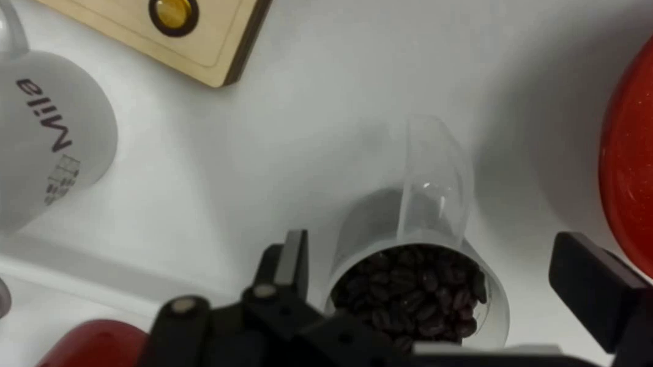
How much distance separates the camera from the surface at 83,140? Report lengths in metres. Roughly is fine. Format: JSON
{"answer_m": 0.24}
How far does the surface at 173,233 lie from the point of view of this shot? Report lengths in metres. Roughly is fine. Format: JSON
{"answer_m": 0.28}
How far into the scene is the surface at 270,235, counting from the camera? Report lengths in metres. Roughly is fine. Format: JSON
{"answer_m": 0.27}
What's the camera depth reading for the surface at 647,112? Report lengths in metres. Roughly is fine. Format: JSON
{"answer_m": 0.23}
how far away is the surface at 223,48 from the camera in this shot
Report lengths in metres. Roughly is fine. Format: JSON
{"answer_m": 0.21}
How far does the surface at 188,128 lie from the point of view of this shot? Report lengths in metres. Roughly is fine. Format: JSON
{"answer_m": 0.26}
At what distance from the camera does the surface at 535,232 appear? Report lengths in metres. Roughly is fine. Format: JSON
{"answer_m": 0.26}
